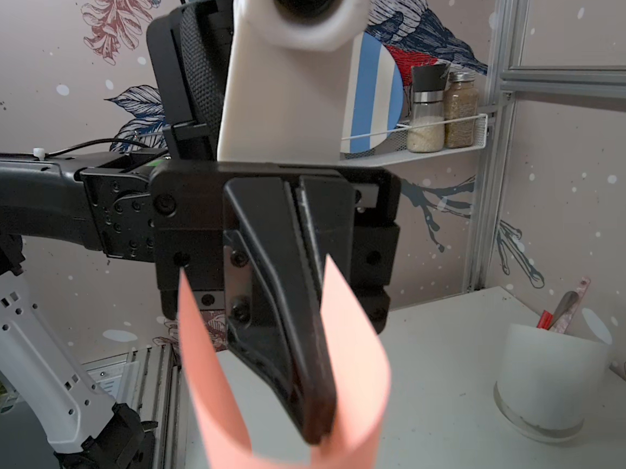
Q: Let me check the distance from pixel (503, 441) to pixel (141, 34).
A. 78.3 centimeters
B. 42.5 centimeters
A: A
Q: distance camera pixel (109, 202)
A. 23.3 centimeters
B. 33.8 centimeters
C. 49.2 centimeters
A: A
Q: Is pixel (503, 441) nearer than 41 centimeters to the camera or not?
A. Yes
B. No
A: B
